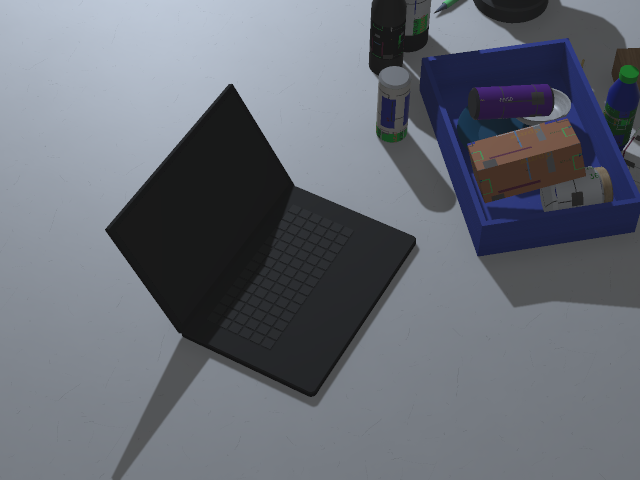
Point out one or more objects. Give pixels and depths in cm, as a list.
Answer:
- can (393, 104): 230.7 cm

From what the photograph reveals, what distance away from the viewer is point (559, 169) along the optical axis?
2196 mm

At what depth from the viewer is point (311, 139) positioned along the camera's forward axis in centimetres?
238.6

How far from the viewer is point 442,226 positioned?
2267 mm

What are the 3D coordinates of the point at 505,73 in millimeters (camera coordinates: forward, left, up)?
(2463, -323, 290)

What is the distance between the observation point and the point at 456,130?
94.39 inches

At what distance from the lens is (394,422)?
2.033 metres

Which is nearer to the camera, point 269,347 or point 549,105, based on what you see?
point 269,347

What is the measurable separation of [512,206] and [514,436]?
0.432 meters

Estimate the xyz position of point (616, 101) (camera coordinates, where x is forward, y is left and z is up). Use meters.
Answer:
(2.287, -0.479, 0.224)

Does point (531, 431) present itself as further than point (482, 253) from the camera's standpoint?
No

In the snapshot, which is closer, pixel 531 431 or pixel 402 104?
pixel 531 431

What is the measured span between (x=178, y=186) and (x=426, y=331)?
1.416 ft

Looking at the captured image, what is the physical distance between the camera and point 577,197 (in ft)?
7.284

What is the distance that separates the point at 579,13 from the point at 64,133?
37.70 inches

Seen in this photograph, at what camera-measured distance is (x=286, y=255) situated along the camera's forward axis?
2210mm

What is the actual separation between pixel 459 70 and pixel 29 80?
29.46 inches

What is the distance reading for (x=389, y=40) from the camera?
2417mm
